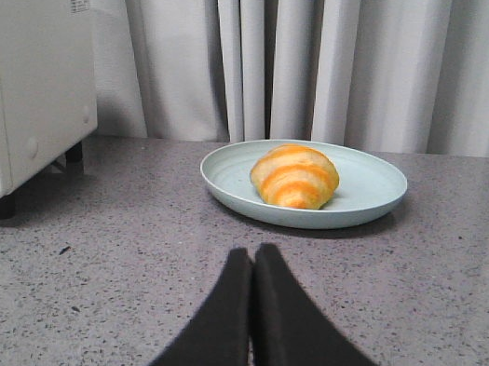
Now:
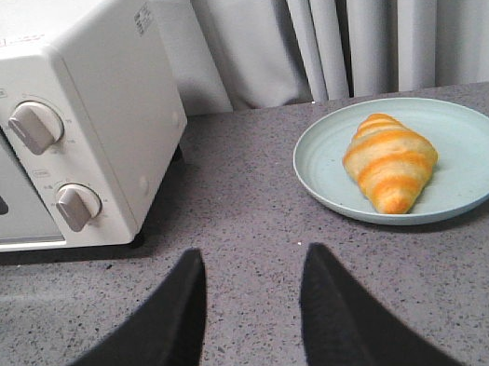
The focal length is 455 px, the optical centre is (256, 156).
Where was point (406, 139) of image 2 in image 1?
[313, 155]
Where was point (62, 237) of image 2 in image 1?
out of view
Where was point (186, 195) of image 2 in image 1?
[77, 187]
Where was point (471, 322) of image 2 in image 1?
[356, 306]
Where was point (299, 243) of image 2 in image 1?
[191, 234]
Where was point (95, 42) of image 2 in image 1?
out of view
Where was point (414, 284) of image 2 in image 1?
[302, 273]
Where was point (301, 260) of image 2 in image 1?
[190, 246]
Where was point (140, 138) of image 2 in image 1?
[42, 100]
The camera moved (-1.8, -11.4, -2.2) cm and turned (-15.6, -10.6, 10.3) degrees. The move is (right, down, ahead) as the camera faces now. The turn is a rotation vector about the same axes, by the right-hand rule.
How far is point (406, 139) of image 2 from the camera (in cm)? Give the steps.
Same point in image 1: (313, 155)
Lens distortion: small
Without the rotation = (313, 155) rotated by (15.6, 10.6, -10.3) degrees = (393, 6)
Parallax in y = 6 - 139 = -133 px
Pixels from centre = 6 - 156 = -150 px
Depth = (focal length · move down - pixels from centre · move ahead) / parallax = (455 · (-11.4) - (-150) · (-2.2)) / (-133) = (-5187 - 330) / (-133) = -5517 / (-133) = 41.5 cm
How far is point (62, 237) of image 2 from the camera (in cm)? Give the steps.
Same point in image 1: out of view, so can't triangulate
Estimated depth ≈ 40.9 cm
